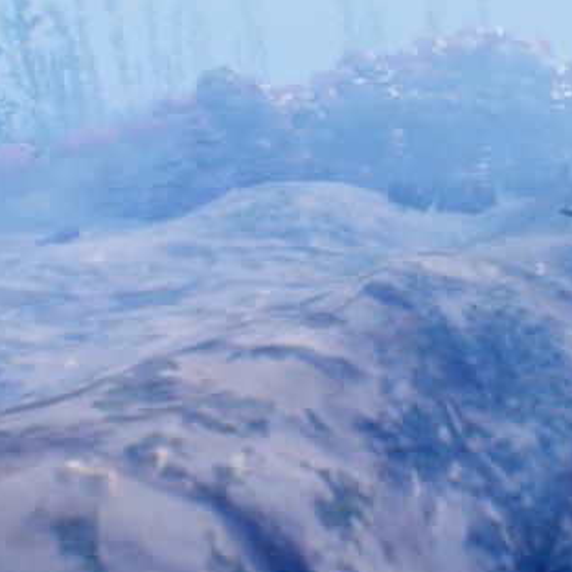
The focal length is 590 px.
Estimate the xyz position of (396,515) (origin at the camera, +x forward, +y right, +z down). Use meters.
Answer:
(4.15, 0.77, 1.50)

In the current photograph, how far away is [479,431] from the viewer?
486 cm

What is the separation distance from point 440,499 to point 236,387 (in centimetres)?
166

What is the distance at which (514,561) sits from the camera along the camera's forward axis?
4.22 meters

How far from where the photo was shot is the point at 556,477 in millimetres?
4622

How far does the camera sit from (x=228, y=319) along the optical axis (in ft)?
25.6

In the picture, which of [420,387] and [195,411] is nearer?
[195,411]

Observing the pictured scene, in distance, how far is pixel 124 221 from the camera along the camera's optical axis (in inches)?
654

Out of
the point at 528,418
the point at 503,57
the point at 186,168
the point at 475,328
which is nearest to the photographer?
the point at 528,418

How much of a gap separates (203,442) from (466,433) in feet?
7.15

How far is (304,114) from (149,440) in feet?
49.8

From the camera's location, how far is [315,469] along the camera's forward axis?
3.98 meters

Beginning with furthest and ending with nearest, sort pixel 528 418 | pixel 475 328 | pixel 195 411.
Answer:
1. pixel 475 328
2. pixel 528 418
3. pixel 195 411

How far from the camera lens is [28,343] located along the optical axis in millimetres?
8757

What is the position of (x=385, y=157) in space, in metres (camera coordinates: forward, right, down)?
(17.92, 3.14, -4.06)

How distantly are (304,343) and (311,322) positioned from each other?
41 cm

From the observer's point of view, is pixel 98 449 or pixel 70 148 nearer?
pixel 98 449

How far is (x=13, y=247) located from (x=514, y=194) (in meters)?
13.0

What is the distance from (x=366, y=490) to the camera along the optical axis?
4.13 metres

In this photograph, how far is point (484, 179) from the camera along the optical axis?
680 inches

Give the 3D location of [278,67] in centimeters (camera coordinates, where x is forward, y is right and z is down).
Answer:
(6614, -77, -2527)

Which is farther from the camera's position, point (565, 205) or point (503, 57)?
point (503, 57)

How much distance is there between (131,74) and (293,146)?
52483 mm
